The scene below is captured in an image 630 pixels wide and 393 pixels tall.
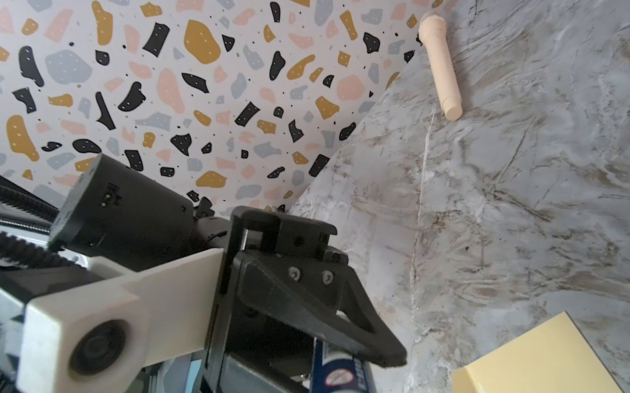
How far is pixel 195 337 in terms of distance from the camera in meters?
0.177

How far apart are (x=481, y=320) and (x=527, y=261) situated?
76 mm

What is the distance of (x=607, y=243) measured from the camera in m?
0.280

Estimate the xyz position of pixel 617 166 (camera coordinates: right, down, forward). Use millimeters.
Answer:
(300, -28, 304)

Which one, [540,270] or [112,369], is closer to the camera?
[112,369]

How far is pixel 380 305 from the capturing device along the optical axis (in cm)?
44.6

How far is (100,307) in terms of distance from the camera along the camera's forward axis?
4.83 inches

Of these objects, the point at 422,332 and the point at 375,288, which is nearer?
the point at 422,332

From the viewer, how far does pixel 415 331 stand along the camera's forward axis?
15.22 inches

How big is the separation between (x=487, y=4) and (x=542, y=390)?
562 mm

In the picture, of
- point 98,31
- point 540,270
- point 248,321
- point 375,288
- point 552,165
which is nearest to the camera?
point 248,321

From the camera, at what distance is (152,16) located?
62.5 centimetres

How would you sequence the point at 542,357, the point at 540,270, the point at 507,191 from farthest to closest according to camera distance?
the point at 507,191
the point at 540,270
the point at 542,357

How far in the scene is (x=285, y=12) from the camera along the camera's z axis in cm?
65.9

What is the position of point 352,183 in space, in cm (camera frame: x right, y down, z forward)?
(7.3, -2.1, 63.1)

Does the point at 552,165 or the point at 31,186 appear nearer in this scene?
the point at 552,165

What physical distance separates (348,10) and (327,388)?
70.0 centimetres

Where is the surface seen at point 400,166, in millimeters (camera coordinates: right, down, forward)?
(144, -44, 546)

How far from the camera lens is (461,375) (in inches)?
12.45

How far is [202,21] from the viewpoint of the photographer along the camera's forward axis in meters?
0.642

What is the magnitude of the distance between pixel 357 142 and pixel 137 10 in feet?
1.386

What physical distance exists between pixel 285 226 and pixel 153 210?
0.085 m

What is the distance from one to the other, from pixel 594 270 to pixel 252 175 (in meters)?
0.652
